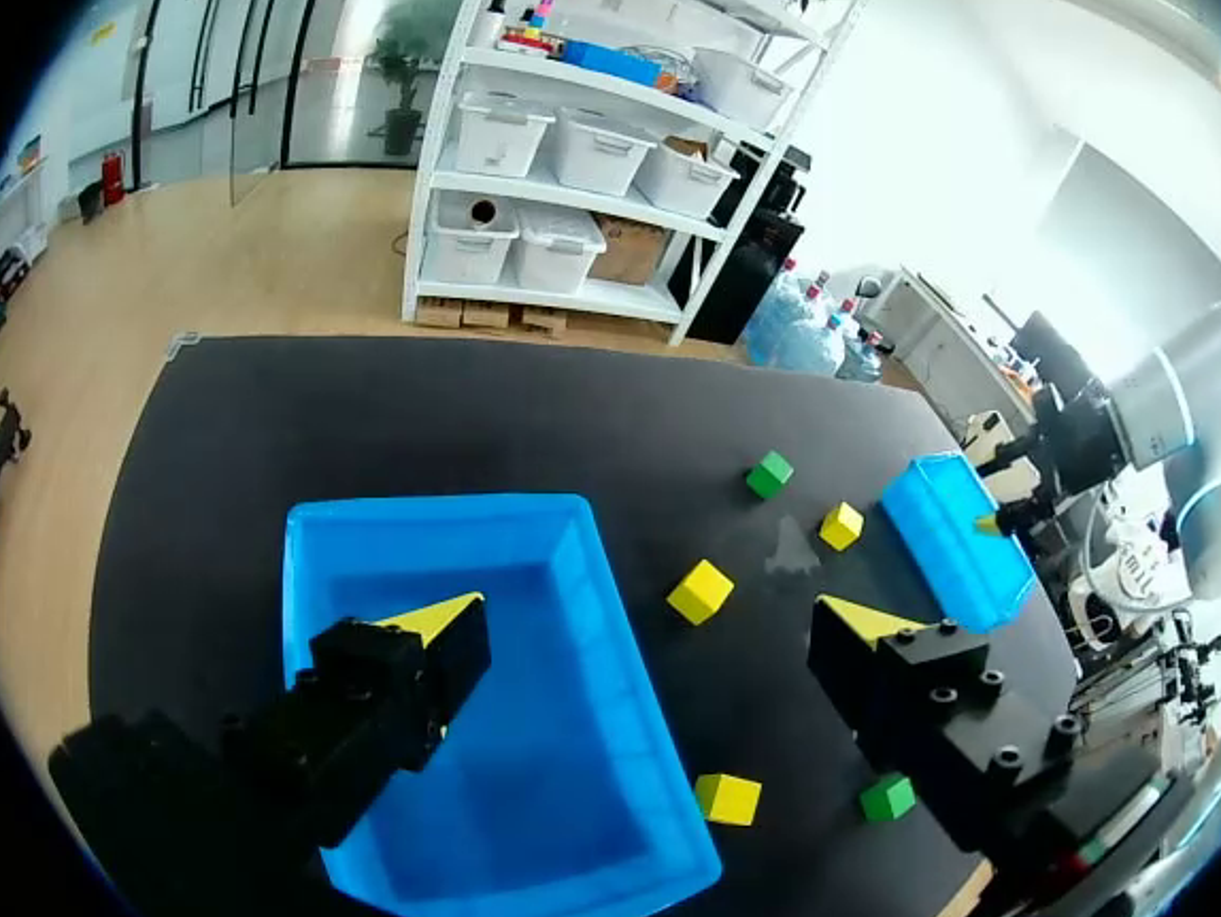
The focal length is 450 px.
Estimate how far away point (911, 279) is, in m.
2.38
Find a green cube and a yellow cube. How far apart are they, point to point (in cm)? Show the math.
Green cube: pixel (771, 473), depth ≈ 40.4 cm
Yellow cube: pixel (705, 588), depth ≈ 29.4 cm
Difference across the image ≈ 10.3 cm
Depth difference = 40.4 − 29.4 = 11.0 cm
Straight-line distance = √(difference across the image² + depth difference²) = √(10.3² + 11.0²) = 15.1 cm
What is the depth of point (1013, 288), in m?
2.52
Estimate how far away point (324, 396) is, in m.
0.29
